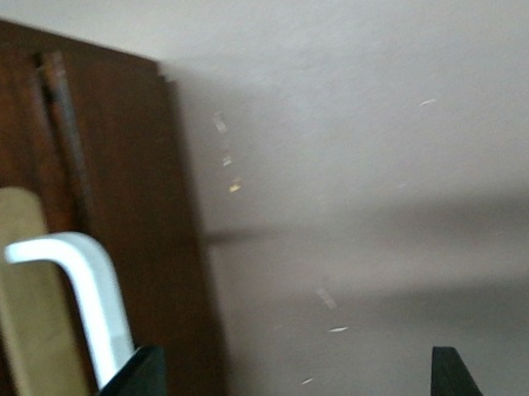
<question>Tell me whether the hand should shift up or down, as the wrist camera sees it, to point at the handle near x=89, y=287.</question>
<answer>up</answer>
<question>Gripper needs to go left or right to reach the handle near x=89, y=287?</question>
<answer>left</answer>
<question>How much more must the gripper move forward for its fingers to be level with the handle near x=89, y=287, in centimeters? Round it. Digits only.</question>
<answer>1</answer>
